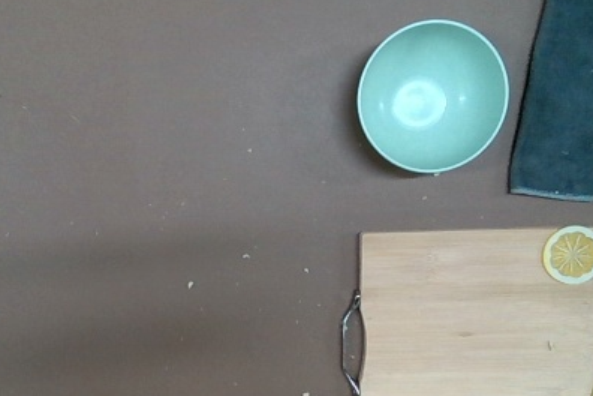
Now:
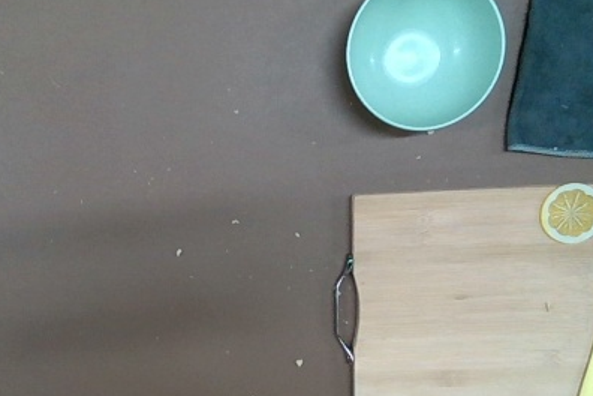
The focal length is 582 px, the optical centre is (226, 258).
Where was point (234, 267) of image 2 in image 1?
[244, 300]
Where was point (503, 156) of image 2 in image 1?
[506, 199]
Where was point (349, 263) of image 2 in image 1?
[357, 298]
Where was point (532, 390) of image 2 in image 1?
out of view
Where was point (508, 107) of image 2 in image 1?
[511, 151]
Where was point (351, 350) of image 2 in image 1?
[357, 384]
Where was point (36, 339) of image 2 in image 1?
[47, 367]
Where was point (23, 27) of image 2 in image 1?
[47, 66]
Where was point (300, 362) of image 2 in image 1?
[306, 395]
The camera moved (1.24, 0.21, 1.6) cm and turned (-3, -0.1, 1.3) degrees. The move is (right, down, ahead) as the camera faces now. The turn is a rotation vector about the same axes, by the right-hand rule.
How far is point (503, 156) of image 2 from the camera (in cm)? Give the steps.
Match in image 1: (506, 199)
Lens distortion: small
Corrected for the turn = (506, 199) rotated by (3, 0.1, -1.3) degrees = (507, 162)
Disparity in y = 162 - 156 = 6 px, too small to triangulate
Depth by eye ~ 55.6 cm
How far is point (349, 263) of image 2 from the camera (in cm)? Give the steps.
Match in image 1: (357, 298)
Lens distortion: small
Corrected for the turn = (357, 298) rotated by (3, 0.1, -1.3) degrees = (358, 264)
Disparity in x = 358 - 349 = 9 px, too small to triangulate
Depth by eye ~ 58.2 cm
